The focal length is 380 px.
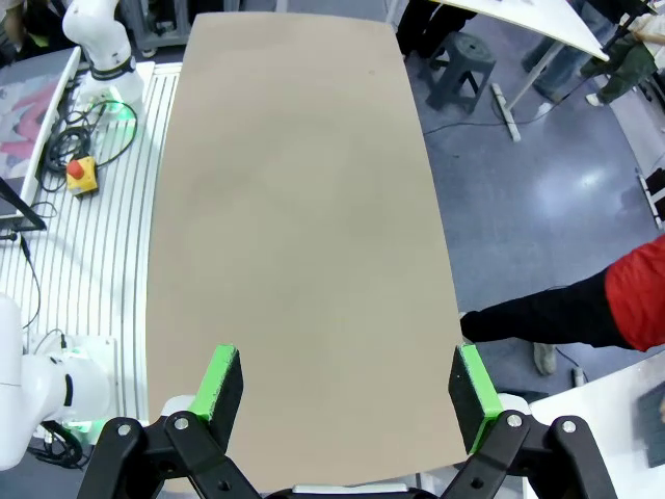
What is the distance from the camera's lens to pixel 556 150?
7.441 feet

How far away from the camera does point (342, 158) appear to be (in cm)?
80.3

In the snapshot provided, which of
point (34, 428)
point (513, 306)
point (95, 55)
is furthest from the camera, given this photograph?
point (513, 306)

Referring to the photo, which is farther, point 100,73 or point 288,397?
point 100,73

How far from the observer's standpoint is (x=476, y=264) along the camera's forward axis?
71.75 inches

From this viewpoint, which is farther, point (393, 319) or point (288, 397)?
point (393, 319)

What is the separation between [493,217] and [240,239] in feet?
5.39

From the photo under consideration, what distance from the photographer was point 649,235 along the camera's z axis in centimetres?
225.8

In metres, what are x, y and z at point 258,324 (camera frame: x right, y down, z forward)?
(-0.137, 0.119, 0.655)

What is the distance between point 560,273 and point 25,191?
7.981 ft

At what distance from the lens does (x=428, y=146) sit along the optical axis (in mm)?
2021

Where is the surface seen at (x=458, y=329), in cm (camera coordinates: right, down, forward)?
(25.1, 14.3, 72.6)

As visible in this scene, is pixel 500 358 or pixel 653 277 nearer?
pixel 653 277

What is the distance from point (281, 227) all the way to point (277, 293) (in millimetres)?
133

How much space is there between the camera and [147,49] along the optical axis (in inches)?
71.98

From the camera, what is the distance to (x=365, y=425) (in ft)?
2.06

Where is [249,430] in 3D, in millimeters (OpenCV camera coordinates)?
(-146, 296, 589)

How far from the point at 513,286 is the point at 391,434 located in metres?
1.47

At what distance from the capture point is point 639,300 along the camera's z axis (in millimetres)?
743

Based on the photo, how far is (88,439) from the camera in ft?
2.01

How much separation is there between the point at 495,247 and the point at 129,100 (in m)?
1.79

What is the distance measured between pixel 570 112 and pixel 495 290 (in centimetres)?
187.5

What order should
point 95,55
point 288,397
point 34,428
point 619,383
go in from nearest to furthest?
1. point 34,428
2. point 288,397
3. point 95,55
4. point 619,383
